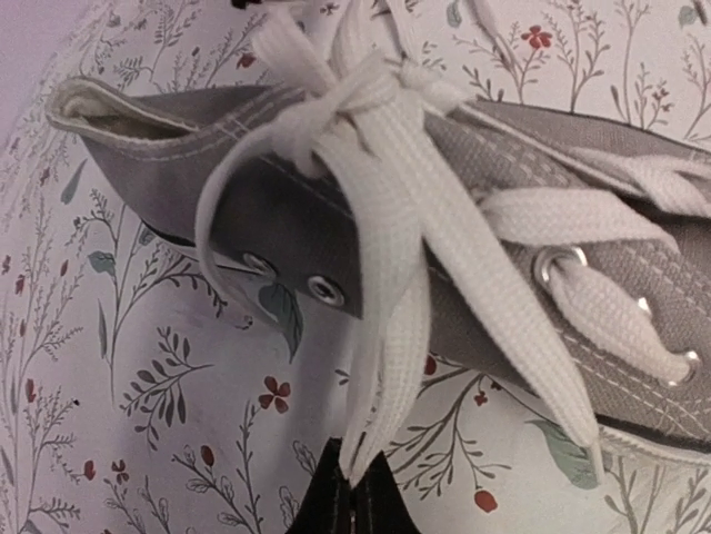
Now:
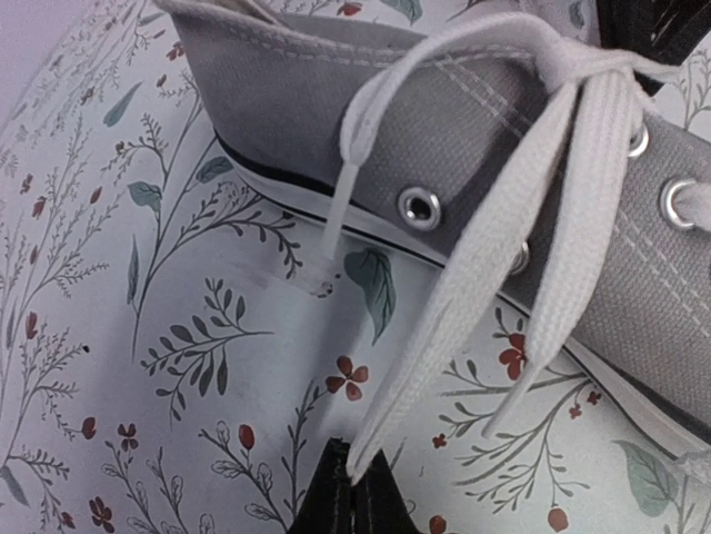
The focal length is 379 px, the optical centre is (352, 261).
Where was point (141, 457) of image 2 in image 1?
[133, 487]
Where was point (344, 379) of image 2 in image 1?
[273, 396]
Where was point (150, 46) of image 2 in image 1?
hidden
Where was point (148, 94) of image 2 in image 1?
[93, 169]
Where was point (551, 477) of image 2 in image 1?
[469, 462]
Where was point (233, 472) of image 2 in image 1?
[203, 487]
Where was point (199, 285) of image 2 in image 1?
[153, 334]
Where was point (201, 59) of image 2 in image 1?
[100, 160]
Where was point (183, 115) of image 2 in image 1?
hidden
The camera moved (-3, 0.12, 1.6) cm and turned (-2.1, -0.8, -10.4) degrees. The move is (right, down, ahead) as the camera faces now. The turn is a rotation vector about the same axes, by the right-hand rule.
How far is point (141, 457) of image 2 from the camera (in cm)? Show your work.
Match in image 1: (133, 487)
Lens distortion: too large to triangulate
Estimated depth ≈ 11.5 cm
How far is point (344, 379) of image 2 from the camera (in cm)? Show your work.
Match in image 1: (273, 396)
Lens distortion: too large to triangulate
Estimated depth ≈ 10.6 cm
